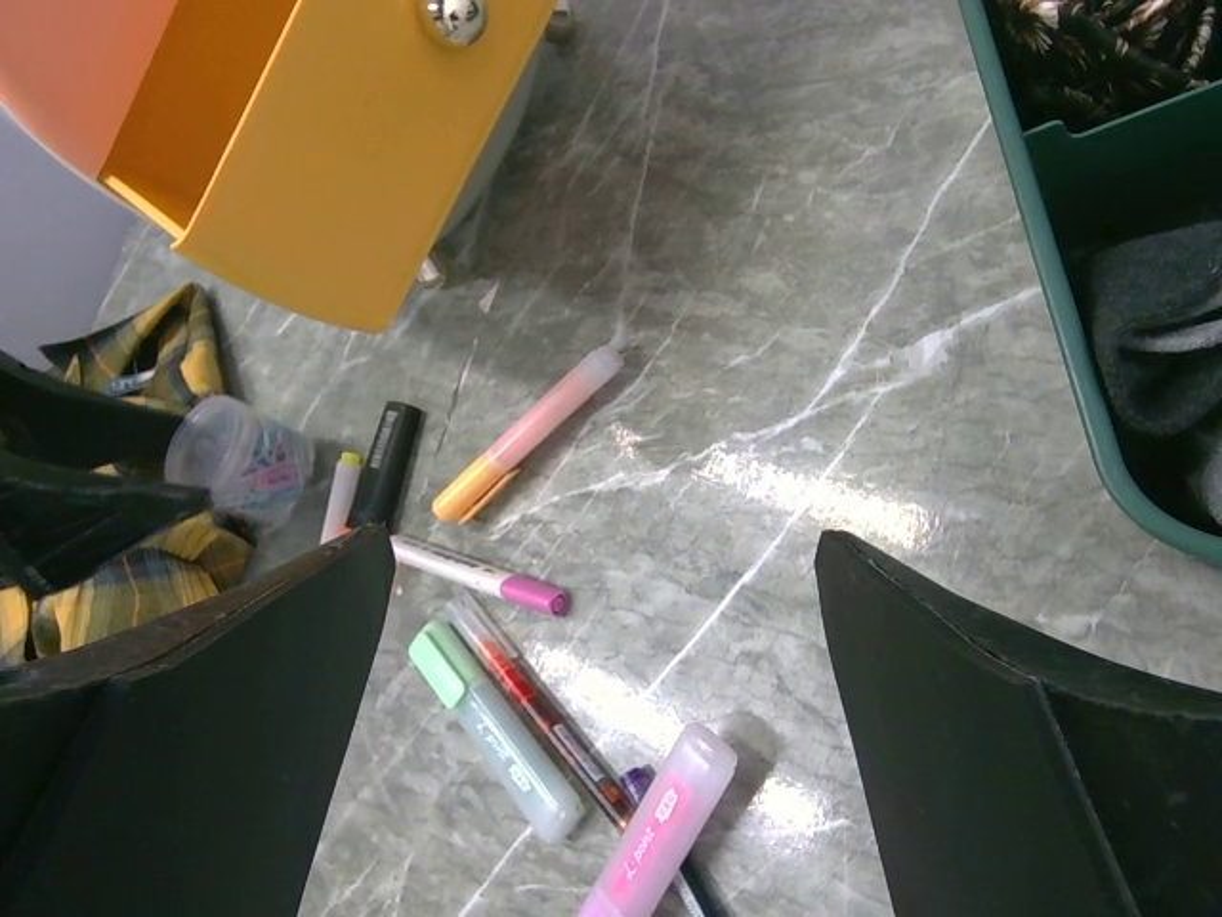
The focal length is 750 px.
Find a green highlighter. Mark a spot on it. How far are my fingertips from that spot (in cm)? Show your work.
Where the fingertips would meet: pixel (598, 548), depth: about 14.9 cm
Green highlighter: pixel (524, 768), depth: about 31.4 cm
Ahead = object depth - fingertip depth = 31.4 - 14.9 = 16.5 cm
Right of the fingertips: about -3.7 cm
Down from the fingertips: about 11.3 cm
Total distance = sqrt(ahead^2 + right^2 + down^2) = sqrt(16.5^2 + (-3.7)^2 + 11.3^2) = 20.3 cm
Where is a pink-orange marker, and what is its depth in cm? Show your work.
Location: (493, 469)
Opposite edges: (442, 520), (613, 349)
Span in the image = sqrt((613 - 442)^2 + (520 - 349)^2) = 242 px
Real span: about 11.8 cm
Depth = focal length * real span / span in the image = 750 * 11.8 / 242 = 36.6 cm
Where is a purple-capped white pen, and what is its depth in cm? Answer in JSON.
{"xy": [531, 593], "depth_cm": 33.7}
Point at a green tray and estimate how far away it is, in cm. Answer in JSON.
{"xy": [1110, 182], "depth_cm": 21.5}
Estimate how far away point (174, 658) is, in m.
0.084
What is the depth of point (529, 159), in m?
0.415
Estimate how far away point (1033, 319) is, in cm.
25.8
